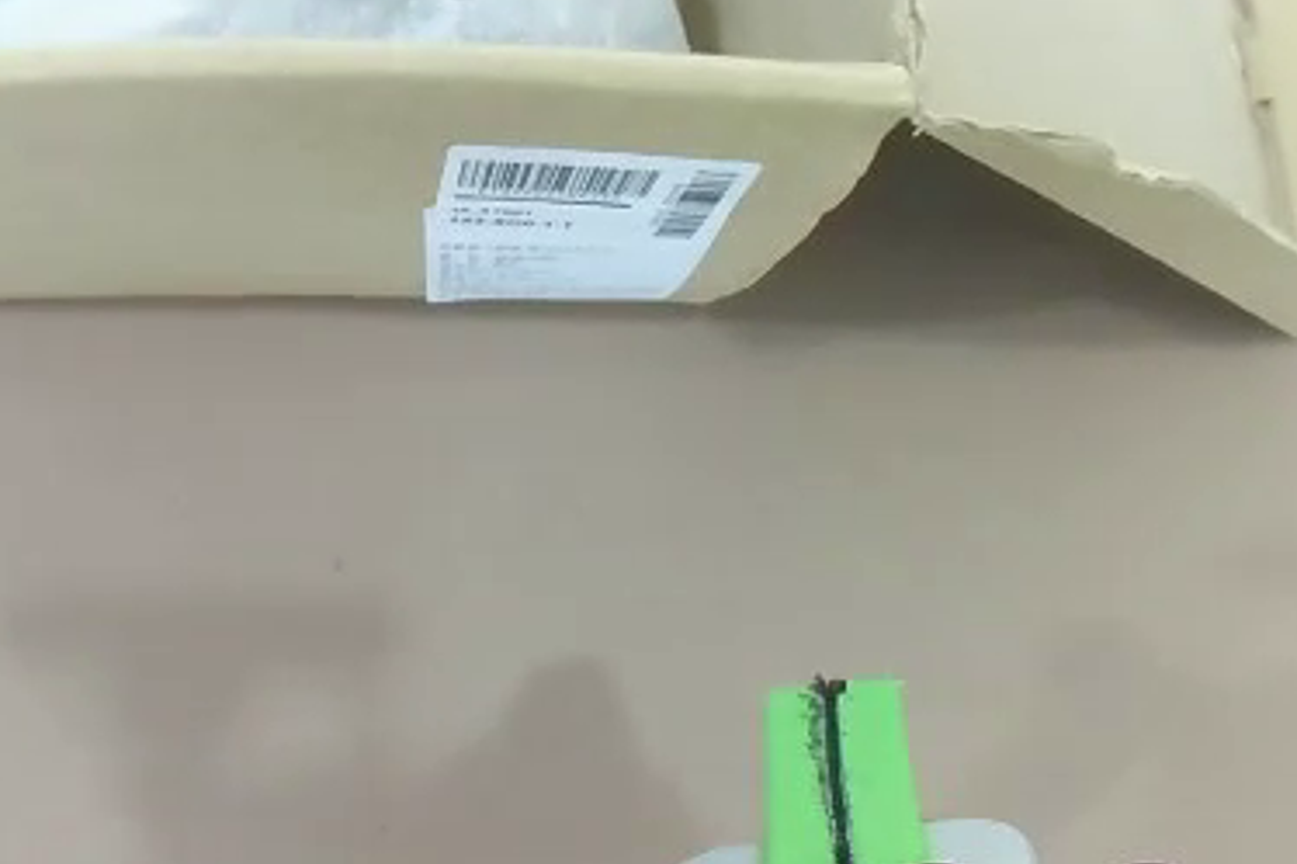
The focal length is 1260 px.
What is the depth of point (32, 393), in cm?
25.4
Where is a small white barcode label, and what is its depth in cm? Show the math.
Pixel: (591, 223)
Edge pixels: (424, 225), (723, 225)
Size in the image = 723 - 424 = 299 px
Actual size ~ 5.2 cm
Distance from the camera = focal length * actual size / size in the image = 1260 * 5.2 / 299 = 21.9 cm
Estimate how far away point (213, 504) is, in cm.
26.0
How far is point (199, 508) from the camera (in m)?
0.259
